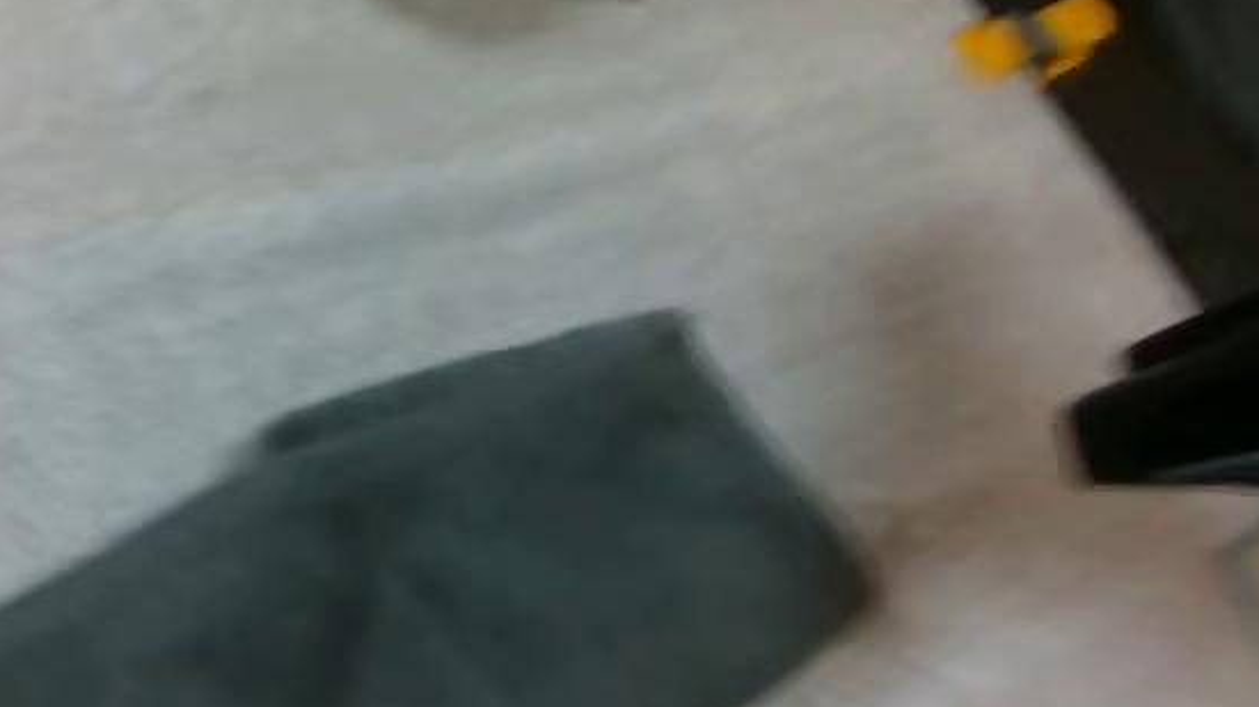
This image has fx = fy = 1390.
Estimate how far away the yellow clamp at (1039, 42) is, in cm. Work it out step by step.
Physical size ≈ 3.4 cm
Opposite edges: (1031, 14), (1052, 82)
Size in the image = √((1052 - 1031)² + (82 - 14)²) = 71 px
Depth = focal length × physical size / size in the image = 1390 × 3.4 / 71 = 66.6 cm
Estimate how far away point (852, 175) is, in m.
0.544
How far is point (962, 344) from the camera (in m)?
0.533
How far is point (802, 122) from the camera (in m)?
0.544
